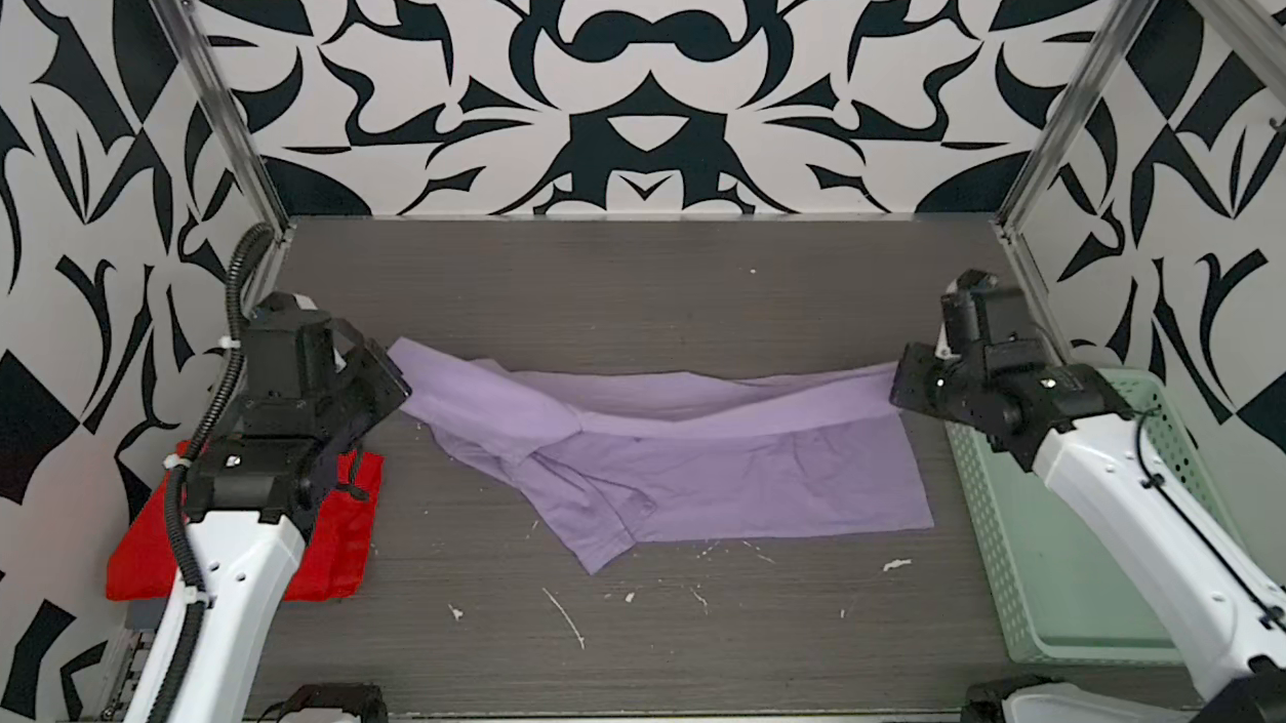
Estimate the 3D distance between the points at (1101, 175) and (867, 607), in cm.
67.3
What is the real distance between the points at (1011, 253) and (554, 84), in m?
0.772
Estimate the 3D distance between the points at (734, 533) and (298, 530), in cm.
52.9
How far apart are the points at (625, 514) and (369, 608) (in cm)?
30.6
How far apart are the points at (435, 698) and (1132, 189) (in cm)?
103.8
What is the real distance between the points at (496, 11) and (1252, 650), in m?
0.955
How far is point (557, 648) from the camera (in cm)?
83.5
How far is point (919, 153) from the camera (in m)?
1.184
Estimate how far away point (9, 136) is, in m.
0.735
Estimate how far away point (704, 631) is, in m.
0.847
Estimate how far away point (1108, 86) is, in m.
1.053
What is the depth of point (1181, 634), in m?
0.459
